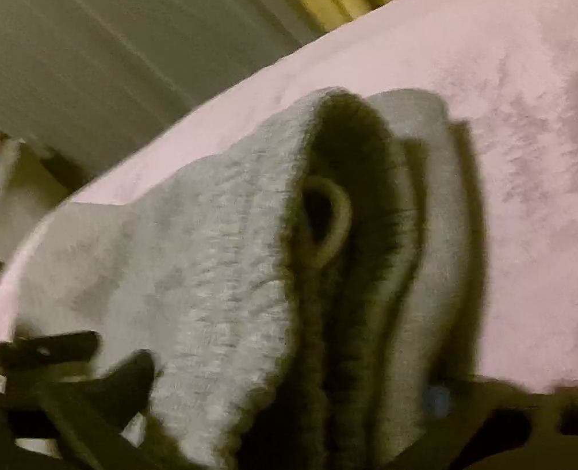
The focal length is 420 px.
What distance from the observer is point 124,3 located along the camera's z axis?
1.022 meters

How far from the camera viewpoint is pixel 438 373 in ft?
0.399

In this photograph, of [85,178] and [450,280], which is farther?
[85,178]

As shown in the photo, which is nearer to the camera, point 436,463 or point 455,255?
point 436,463

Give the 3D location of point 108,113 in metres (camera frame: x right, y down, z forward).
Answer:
(-0.658, -0.452, 1.424)

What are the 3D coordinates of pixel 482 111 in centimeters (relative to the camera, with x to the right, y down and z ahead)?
(9.0, -5.7, 17.8)

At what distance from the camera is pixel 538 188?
0.446 ft

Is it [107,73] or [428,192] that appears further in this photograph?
[107,73]

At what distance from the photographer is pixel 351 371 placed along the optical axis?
112mm

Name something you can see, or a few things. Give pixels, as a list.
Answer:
- pants [241,269]

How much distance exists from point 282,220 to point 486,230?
0.263ft

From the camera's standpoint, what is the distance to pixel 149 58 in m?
1.183

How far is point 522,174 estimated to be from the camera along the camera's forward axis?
144mm

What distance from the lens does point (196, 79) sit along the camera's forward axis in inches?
48.20

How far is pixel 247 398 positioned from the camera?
8.6 cm

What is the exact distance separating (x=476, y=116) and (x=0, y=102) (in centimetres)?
198.3

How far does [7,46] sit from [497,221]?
170.0cm

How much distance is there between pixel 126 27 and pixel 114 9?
7.2 centimetres
